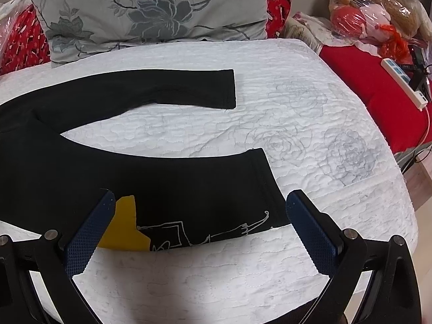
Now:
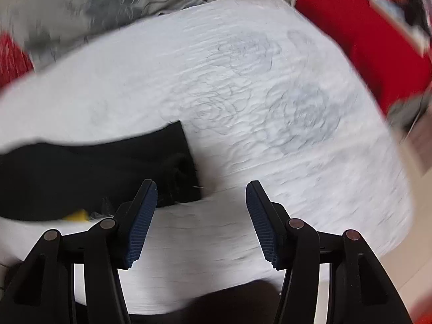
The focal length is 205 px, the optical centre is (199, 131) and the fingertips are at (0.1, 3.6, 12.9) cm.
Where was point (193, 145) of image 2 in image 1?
[272, 174]
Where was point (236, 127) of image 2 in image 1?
[305, 161]
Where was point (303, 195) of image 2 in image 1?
[359, 217]
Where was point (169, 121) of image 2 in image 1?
[247, 148]
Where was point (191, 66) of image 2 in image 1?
[255, 99]
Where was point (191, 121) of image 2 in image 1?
[266, 151]
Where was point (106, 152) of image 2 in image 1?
[184, 168]
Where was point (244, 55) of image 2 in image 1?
[300, 99]
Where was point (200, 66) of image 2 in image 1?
[263, 101]
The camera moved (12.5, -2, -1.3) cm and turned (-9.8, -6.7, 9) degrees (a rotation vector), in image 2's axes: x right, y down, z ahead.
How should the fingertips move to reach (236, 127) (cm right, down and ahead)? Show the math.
Same point in image 1: (305, 161)
Lens distortion: too large to triangulate
Depth by eye ≈ 23.6 cm
Right of the camera = (x - centre x) * depth / focal length = (236 - 199) * 23.6 / 205 = 4.3 cm
Down from the camera = (y - centre y) * depth / focal length = (127 - 131) * 23.6 / 205 = -0.5 cm
Offset = (right, down, depth) - fingertips = (4.3, -0.5, 23.6) - (0.1, 3.6, 12.9) = (4.2, -4.1, 10.7) cm
Between the fingers? no
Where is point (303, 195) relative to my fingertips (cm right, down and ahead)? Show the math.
Same point in image 1: (359, 217)
Lens distortion: too large to triangulate
Depth by eye ≈ 17.8 cm
Right of the camera ≈ 10.4 cm
Down from the camera ≈ 6.4 cm
Offset = (right, down, depth) - fingertips = (10.4, 6.4, 17.8) - (0.1, 3.6, 12.9) = (10.3, 2.8, 4.9) cm
Between the fingers? no
